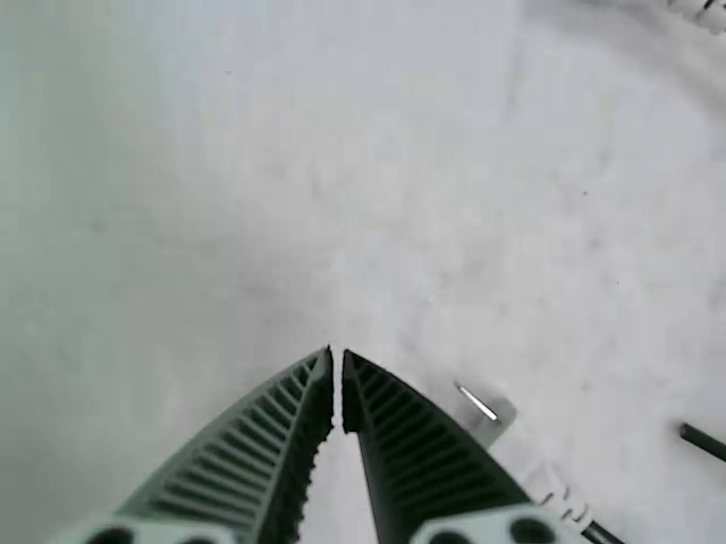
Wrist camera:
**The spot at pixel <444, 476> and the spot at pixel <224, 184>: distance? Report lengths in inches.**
approx. 3.3 inches

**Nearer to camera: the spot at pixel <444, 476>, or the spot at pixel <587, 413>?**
the spot at pixel <444, 476>

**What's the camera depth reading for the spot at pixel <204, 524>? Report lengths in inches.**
approx. 3.0 inches

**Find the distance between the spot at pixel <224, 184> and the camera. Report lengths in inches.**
approx. 5.1 inches

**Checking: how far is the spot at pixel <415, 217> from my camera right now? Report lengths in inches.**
approx. 5.0 inches

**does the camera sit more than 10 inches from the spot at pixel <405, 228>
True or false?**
false

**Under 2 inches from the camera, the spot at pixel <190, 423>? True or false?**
false

